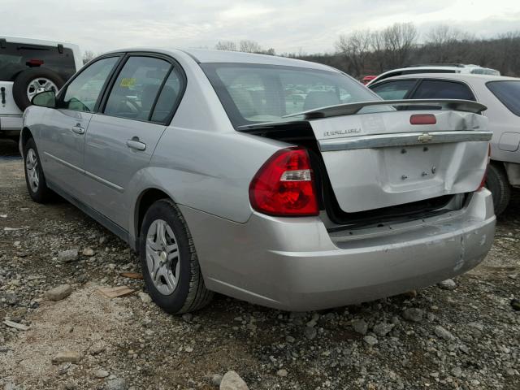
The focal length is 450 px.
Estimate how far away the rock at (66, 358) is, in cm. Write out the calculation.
Endpoints: (52, 357), (81, 356)
Real size: about 14.1 cm
Apparent size = sqrt((81 - 52)^2 + (357 - 356)^2) = 29 px
Distance = focal length * real size / apparent size = 450 * 14.1 / 29 = 218.8 cm
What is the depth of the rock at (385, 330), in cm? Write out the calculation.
Endpoints: (374, 327), (394, 327)
Real size: about 11.2 cm
Apparent size = 394 - 374 = 20 px
Distance = focal length * real size / apparent size = 450 * 11.2 / 20 = 252.0 cm
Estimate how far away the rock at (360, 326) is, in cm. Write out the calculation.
Endpoints: (351, 325), (367, 325)
Real size: about 9.2 cm
Apparent size = 367 - 351 = 16 px
Distance = focal length * real size / apparent size = 450 * 9.2 / 16 = 258.8 cm
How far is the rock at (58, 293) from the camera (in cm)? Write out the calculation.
Endpoints: (46, 298), (72, 288)
Real size: about 17.3 cm
Apparent size = sqrt((72 - 46)^2 + (298 - 288)^2) = 28 px
Distance = focal length * real size / apparent size = 450 * 17.3 / 28 = 278.0 cm
